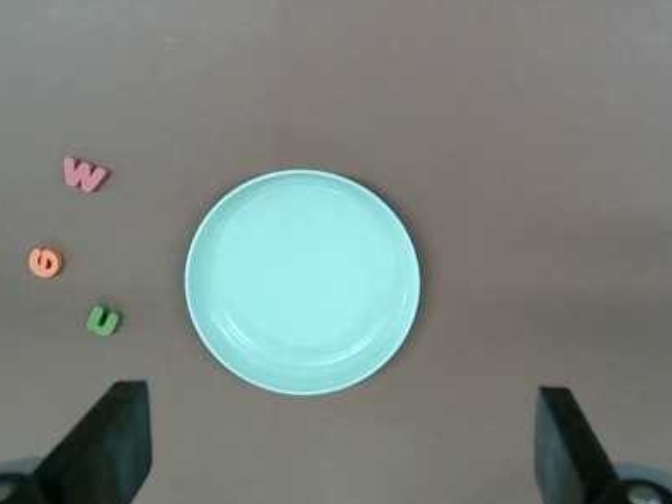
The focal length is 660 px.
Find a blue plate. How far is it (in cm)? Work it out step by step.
Location: (303, 261)
Opposite edges: (186, 282), (419, 282)
Apparent size = 419 - 186 = 233 px
Real size ≈ 19.8 cm
Depth = focal length · real size / apparent size = 660 · 19.8 / 233 = 56.1 cm
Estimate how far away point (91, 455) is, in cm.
12.0
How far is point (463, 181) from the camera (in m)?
0.571
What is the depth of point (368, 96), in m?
0.562
